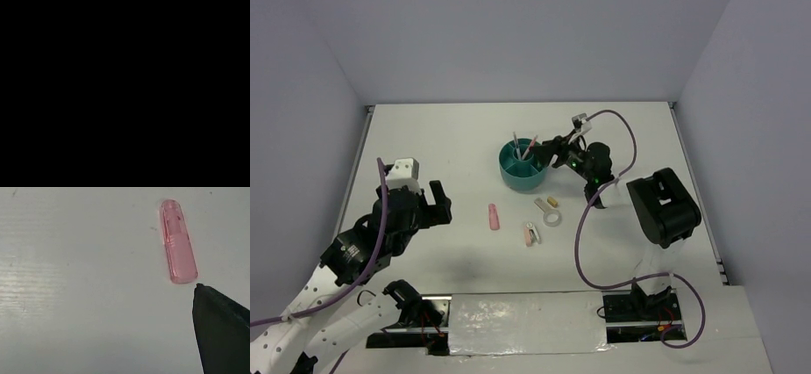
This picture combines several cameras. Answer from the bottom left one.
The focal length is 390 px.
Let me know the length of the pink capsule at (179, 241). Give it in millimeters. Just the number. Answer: 87
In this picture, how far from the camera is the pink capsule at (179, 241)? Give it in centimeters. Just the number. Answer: 39.0
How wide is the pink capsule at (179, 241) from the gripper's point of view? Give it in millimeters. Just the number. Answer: 25
